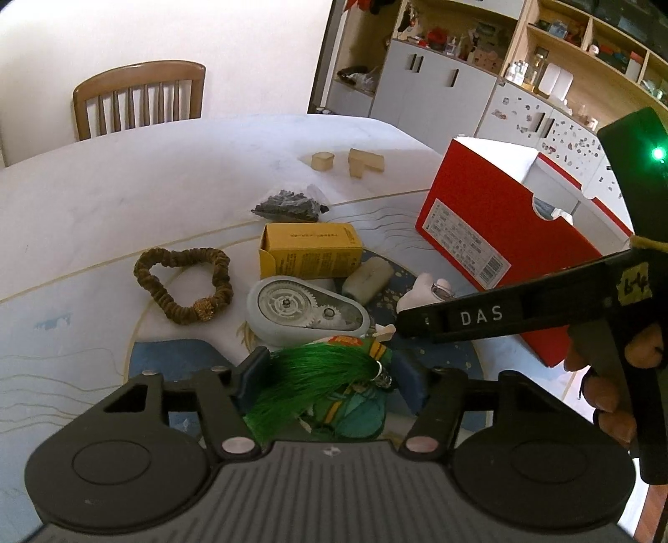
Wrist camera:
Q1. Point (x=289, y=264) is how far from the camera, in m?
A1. ~0.220 m.

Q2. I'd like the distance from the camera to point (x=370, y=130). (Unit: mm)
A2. ~536 mm.

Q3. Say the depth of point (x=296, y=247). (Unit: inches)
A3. ~8.4 in.

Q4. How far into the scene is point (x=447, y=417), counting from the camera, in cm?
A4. ~6.9 cm.

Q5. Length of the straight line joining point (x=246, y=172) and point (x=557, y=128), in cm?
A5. ~187.9 cm.

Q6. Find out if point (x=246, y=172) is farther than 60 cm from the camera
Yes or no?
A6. No.

